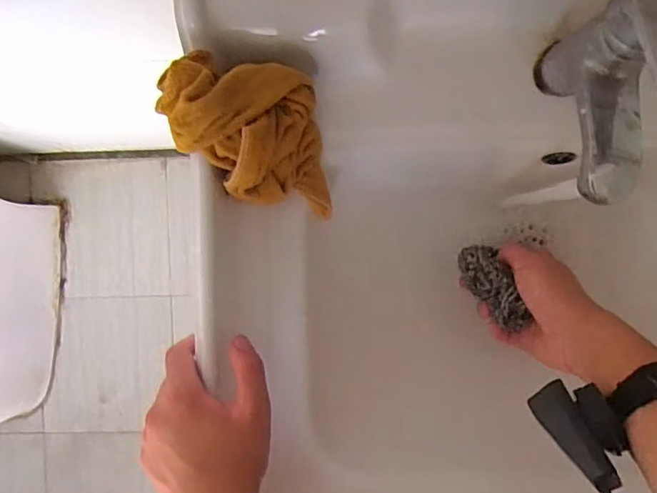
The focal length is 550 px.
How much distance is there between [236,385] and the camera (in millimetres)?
407

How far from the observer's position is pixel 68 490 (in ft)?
4.07

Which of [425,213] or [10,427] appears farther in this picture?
[10,427]

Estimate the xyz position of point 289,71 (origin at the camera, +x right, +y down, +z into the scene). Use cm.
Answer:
(-2.9, -12.8, 40.3)

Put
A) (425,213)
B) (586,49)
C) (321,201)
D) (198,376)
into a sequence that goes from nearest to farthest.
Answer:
(586,49) → (198,376) → (321,201) → (425,213)

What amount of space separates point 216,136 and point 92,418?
104.3cm

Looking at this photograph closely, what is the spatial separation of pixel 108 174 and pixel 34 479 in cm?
69.4

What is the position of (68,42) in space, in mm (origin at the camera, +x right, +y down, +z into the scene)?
(-515, -404, 1090)

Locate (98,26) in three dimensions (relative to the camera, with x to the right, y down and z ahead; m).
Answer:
(-0.473, -0.452, 1.131)

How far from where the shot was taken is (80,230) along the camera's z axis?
1.20m

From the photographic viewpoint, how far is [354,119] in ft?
1.56

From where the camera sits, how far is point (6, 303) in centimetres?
106.9

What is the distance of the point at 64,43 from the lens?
1.08 meters

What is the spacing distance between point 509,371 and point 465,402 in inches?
2.41

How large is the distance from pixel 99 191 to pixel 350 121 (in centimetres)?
89.8

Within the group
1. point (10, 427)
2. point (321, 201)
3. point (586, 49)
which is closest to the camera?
point (586, 49)

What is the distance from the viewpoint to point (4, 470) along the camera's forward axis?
1.19m

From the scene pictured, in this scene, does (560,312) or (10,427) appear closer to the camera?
(560,312)

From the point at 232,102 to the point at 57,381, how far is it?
106.0cm

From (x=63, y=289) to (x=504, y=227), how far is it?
987 mm

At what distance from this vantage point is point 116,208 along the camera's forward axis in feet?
3.94

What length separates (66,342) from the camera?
3.929 feet

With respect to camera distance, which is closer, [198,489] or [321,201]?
[198,489]
